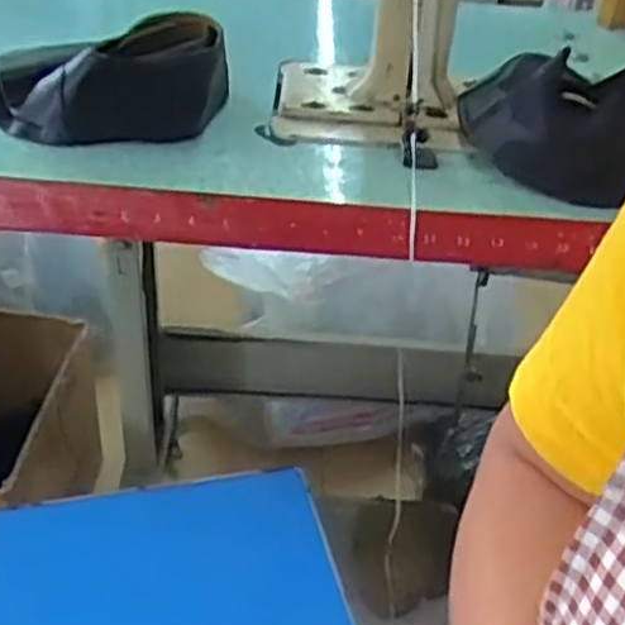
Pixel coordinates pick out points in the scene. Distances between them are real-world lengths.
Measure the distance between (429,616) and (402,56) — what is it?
2.352 feet

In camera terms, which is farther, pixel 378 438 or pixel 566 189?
pixel 378 438

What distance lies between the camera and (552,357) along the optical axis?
0.37 meters

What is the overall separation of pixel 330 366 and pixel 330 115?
544mm

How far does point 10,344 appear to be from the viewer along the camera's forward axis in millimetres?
1328

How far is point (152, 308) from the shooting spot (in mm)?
1138

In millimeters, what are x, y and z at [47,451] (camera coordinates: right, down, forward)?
(-337, 176, 1104)

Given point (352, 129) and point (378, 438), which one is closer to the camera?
point (352, 129)

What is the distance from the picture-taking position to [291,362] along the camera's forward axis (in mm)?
1232

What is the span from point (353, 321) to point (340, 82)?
0.62m

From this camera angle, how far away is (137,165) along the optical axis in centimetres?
67.0

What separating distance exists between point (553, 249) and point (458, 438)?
0.77 meters

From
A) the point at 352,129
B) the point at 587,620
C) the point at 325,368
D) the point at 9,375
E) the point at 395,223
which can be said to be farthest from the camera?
the point at 9,375

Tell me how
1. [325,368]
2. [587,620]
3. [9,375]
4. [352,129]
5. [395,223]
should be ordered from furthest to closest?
[9,375] > [325,368] > [352,129] > [395,223] > [587,620]

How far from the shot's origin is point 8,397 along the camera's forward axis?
4.630ft

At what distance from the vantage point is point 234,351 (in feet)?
3.96

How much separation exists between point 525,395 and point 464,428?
1.01m

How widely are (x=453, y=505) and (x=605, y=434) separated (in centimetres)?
90.2

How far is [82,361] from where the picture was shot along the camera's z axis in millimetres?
1343

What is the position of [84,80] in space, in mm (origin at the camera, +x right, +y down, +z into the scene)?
(-170, -173, 651)

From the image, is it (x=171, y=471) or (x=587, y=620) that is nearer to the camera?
(x=587, y=620)

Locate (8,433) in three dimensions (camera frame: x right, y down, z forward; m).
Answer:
(-0.510, 0.203, 1.457)

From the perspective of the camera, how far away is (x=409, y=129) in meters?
0.68
